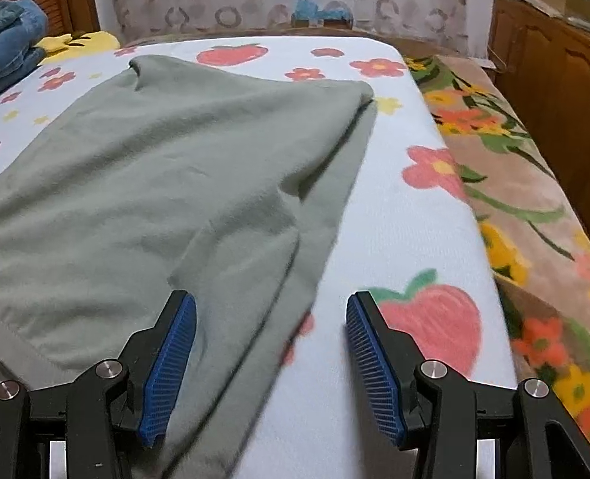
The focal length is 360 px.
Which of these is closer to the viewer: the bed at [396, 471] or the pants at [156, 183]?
bed
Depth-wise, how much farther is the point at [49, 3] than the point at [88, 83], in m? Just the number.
0.627
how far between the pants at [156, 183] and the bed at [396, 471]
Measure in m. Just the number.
0.158
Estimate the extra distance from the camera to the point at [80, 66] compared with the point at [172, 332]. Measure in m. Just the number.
0.314
